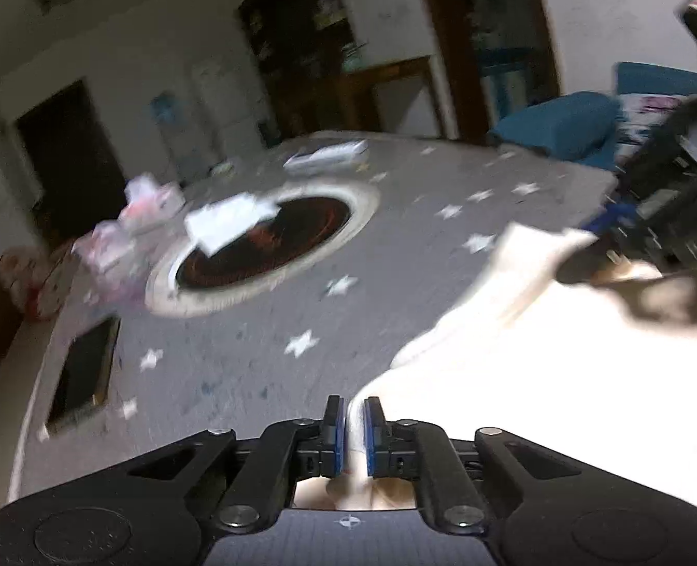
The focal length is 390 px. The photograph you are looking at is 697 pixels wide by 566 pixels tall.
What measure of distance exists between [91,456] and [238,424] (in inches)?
5.25

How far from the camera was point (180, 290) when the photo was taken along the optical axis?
0.409 meters

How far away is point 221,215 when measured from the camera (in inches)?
22.54

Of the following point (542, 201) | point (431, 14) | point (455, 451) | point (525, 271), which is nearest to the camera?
point (455, 451)

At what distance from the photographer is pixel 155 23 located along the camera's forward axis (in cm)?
342.4

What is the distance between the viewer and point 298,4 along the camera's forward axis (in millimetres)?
3030

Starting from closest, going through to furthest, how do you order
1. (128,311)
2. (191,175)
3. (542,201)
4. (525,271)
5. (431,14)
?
1. (525,271)
2. (542,201)
3. (128,311)
4. (431,14)
5. (191,175)

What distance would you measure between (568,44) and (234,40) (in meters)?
4.051

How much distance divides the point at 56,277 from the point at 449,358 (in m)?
3.424

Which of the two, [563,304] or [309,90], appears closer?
[563,304]

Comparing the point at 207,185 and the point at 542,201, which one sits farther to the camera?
the point at 207,185

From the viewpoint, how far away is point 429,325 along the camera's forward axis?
0.242 metres

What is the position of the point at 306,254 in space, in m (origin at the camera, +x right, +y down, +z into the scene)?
(-0.043, -0.029, 0.388)

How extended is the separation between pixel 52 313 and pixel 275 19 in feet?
11.999

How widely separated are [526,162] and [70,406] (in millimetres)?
574

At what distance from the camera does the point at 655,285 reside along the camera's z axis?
19.1 centimetres

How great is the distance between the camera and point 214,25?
3806 mm

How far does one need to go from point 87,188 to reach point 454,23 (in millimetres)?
4125

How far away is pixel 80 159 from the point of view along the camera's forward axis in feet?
11.672

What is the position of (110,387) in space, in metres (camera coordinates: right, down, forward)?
(-0.214, 0.090, 0.288)

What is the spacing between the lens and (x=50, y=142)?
3.281 metres

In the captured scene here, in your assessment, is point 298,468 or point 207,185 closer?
point 298,468

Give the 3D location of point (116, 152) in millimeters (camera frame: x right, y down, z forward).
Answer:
(-2740, -1600, 3804)
